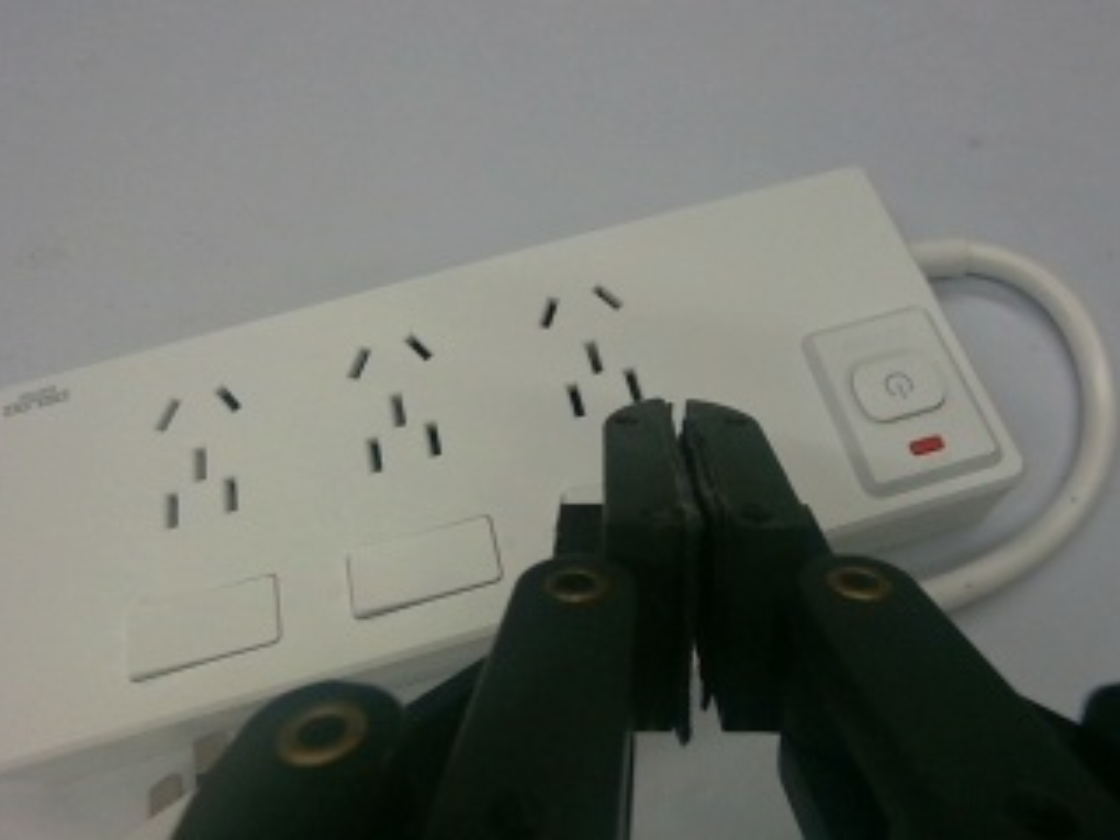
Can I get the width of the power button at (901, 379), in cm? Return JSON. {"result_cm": 1.2}
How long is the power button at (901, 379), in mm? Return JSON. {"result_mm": 18}
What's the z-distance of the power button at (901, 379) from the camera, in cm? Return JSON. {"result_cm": 15.6}
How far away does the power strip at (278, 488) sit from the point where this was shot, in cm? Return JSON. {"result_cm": 15.9}
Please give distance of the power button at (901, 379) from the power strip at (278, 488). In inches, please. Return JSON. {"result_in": 5.2}
